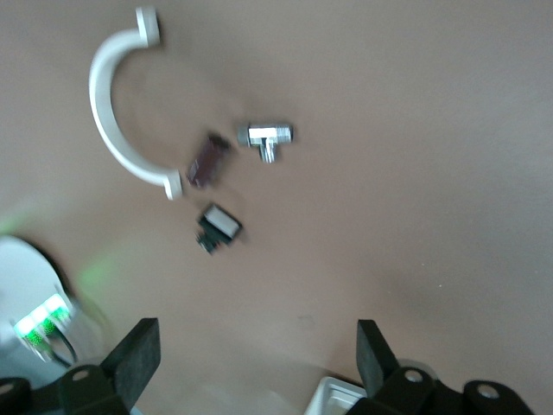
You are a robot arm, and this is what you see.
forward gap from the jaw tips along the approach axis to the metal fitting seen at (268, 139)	196 millimetres
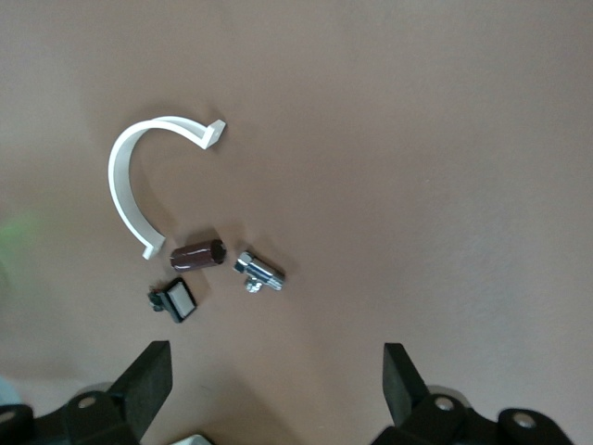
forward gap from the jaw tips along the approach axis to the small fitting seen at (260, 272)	240 millimetres
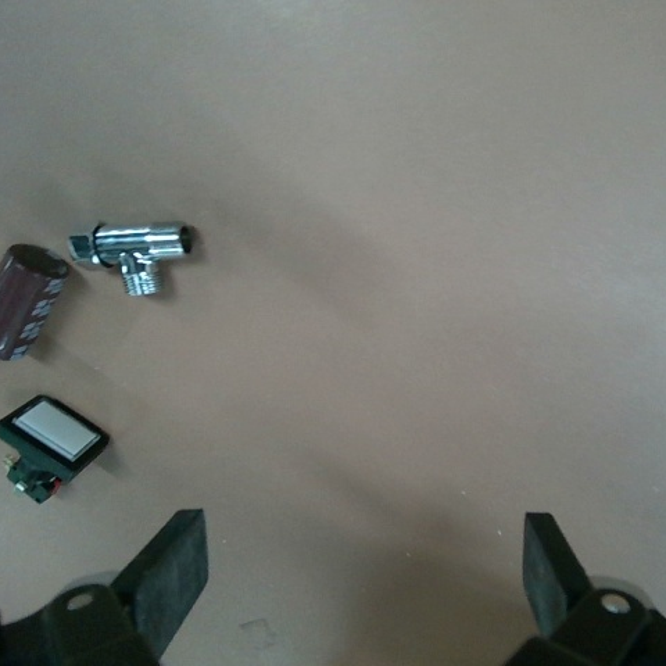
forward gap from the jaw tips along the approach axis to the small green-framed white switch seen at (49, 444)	138 millimetres
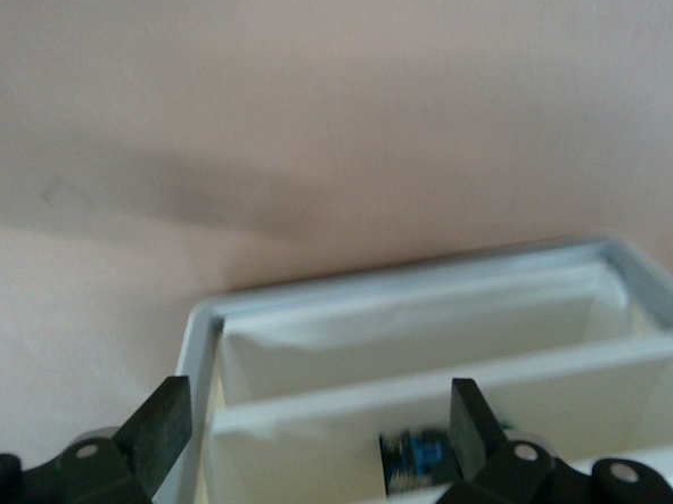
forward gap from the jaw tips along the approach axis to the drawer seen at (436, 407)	70 millimetres
